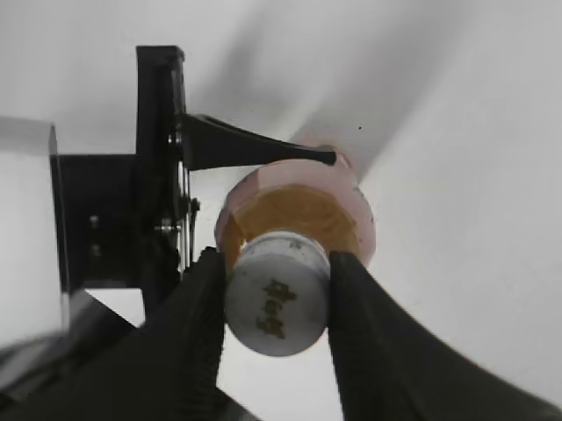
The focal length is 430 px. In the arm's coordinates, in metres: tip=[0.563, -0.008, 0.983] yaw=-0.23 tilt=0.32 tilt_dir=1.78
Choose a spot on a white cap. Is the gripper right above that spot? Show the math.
White cap: at (276, 292)
Where the gripper would land: (279, 284)
Offset right in the image ≈ 0.002 m
Offset up in the image ≈ 0.005 m
Image right, in the arm's axes = (cos(yaw), sin(yaw)) = (cos(-0.23), sin(-0.23)) = (0.974, -0.228)
Image up, in the arm's axes = (-sin(yaw), cos(yaw)) = (0.228, 0.974)
Move = offset right × image right + offset up × image up = 0.002 × (0.974, -0.228) + 0.005 × (0.228, 0.974) = (0.003, 0.004) m
Target = tip + move = (0.563, -0.008) + (0.003, 0.004) = (0.566, -0.004) m
Length of the move = √(0.003² + 0.004²) = 0.005 m
Lined up (within 0.02 m)? 0.005 < 0.02, so yes
